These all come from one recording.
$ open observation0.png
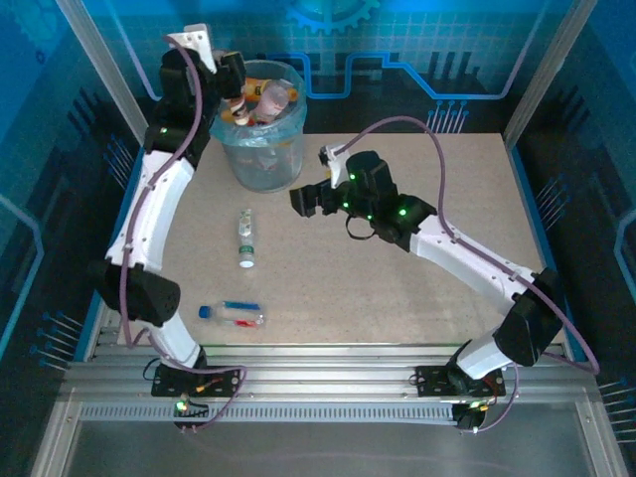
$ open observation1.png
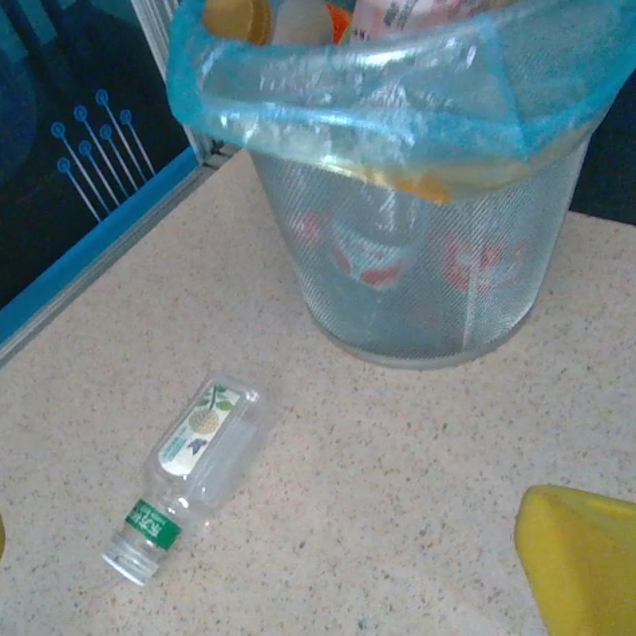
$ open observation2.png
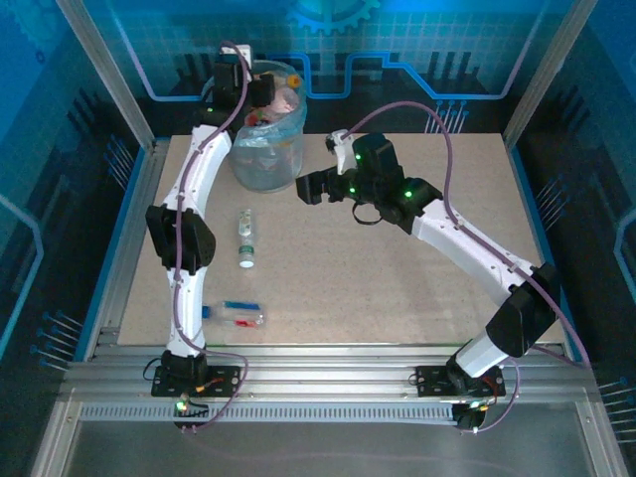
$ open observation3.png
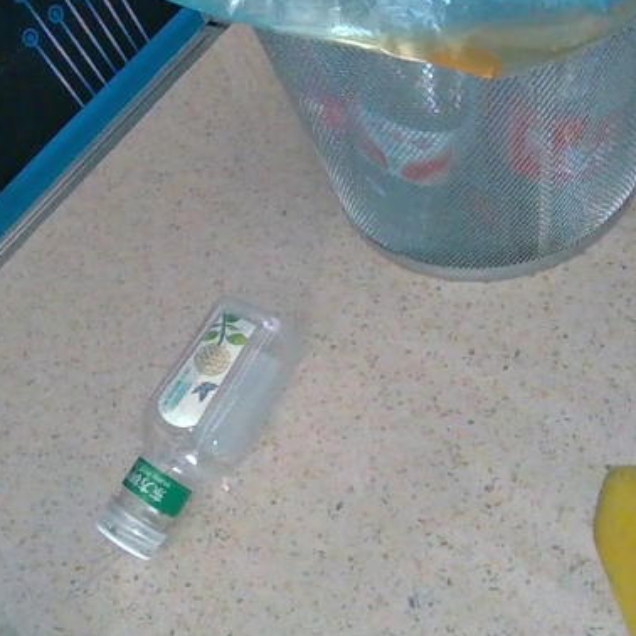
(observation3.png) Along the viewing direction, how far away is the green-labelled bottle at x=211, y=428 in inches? 15.2 inches
